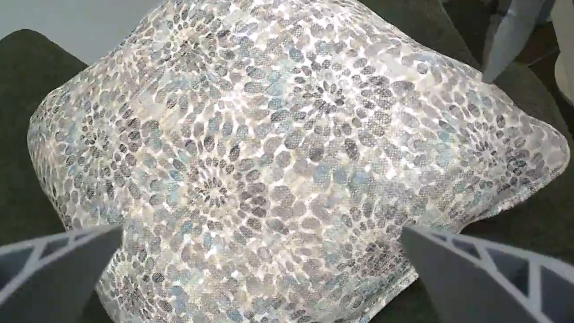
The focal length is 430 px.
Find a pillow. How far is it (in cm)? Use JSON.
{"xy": [265, 132], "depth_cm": 34.7}
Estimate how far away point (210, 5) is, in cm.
40.9
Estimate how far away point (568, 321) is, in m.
0.067
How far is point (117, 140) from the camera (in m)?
0.395
